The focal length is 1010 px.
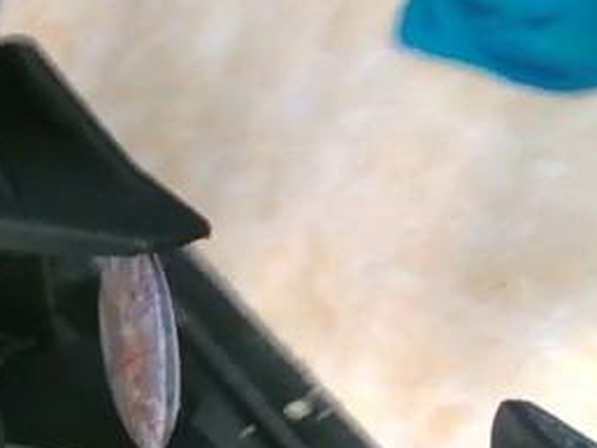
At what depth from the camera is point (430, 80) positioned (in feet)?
1.298

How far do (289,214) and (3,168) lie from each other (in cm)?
26.4

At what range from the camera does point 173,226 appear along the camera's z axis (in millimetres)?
175

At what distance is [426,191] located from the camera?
1.285 ft

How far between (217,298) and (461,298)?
0.148 m

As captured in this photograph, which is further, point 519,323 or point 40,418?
point 519,323

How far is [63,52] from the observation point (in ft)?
2.020

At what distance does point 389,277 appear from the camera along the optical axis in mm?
400

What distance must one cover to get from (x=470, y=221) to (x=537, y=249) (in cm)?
3.1

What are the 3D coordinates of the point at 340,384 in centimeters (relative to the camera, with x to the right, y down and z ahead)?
(1.7, 6.6, 41.3)

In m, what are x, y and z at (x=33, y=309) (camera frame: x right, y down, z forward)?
(-0.066, 0.022, 0.248)

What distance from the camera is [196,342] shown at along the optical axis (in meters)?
0.489

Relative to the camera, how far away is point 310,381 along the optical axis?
430mm

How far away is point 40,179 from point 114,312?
28mm

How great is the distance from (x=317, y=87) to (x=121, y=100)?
15.9cm

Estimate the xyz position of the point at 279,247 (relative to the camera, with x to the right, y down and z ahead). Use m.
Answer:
(-0.009, 0.011, 0.451)

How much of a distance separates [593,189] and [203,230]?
0.649 ft

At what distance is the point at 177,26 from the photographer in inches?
20.78

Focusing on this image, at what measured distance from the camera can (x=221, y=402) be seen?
46.4cm
